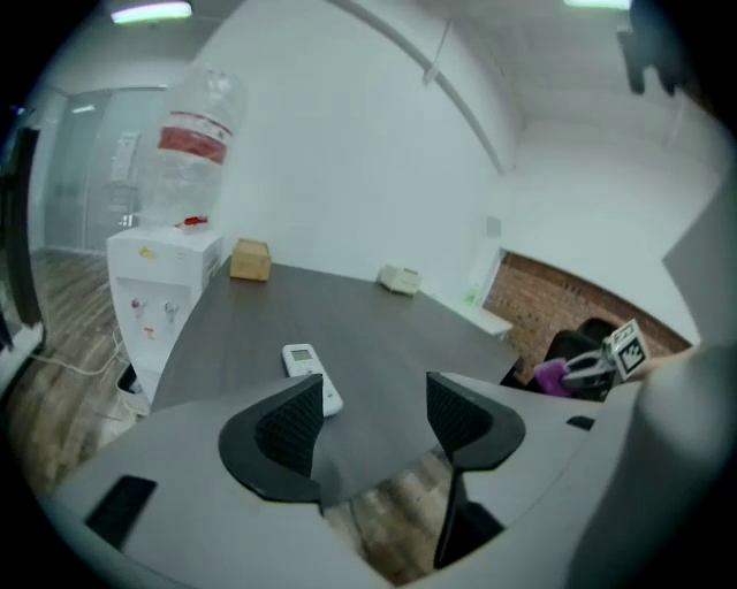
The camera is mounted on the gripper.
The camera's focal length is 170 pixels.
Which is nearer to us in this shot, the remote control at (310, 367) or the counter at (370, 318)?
the remote control

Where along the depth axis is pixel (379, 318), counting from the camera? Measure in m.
It's roughly 0.56 metres from the lens.

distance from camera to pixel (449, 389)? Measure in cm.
7 centimetres or so.

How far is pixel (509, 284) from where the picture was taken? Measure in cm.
Maybe 155 centimetres.

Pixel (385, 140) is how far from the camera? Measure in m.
0.69 metres or so.

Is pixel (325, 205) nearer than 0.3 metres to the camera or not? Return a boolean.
false

